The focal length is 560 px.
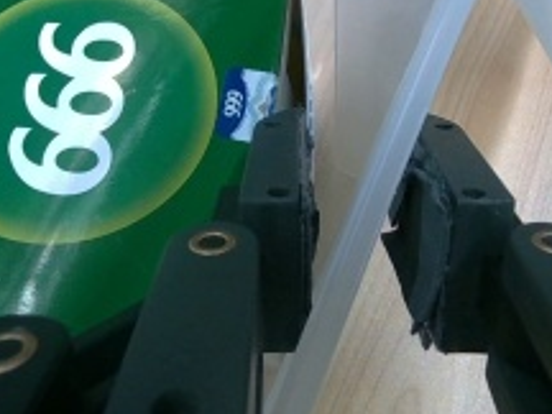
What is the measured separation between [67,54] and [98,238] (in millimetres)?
38

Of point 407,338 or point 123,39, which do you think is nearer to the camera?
point 123,39

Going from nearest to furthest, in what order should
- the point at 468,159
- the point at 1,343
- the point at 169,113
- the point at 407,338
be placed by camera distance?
1. the point at 1,343
2. the point at 468,159
3. the point at 169,113
4. the point at 407,338

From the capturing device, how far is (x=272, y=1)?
112 mm

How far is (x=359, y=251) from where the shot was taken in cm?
8.2

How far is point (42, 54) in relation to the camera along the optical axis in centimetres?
11.1

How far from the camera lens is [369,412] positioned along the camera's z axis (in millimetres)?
160

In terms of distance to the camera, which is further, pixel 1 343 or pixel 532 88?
pixel 532 88

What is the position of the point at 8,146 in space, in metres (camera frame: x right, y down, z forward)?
(-0.049, -0.011, 0.106)

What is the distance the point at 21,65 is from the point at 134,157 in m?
0.031

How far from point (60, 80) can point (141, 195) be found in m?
0.029

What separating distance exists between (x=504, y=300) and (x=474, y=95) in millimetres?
126

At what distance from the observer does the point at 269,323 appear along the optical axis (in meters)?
0.082

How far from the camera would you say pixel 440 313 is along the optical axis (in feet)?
0.273

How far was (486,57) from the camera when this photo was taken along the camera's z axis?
0.189 m

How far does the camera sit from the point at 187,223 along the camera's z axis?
0.100 m

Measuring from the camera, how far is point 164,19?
112 millimetres

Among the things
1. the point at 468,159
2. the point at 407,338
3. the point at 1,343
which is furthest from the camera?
the point at 407,338

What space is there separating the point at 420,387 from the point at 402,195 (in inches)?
3.41

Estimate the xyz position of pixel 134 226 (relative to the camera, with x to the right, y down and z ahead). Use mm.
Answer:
(-25, 3, 100)

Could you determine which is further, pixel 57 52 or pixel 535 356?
pixel 57 52

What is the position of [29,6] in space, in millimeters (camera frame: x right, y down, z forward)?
(-50, -41, 114)

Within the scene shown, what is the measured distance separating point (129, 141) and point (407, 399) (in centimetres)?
10.8
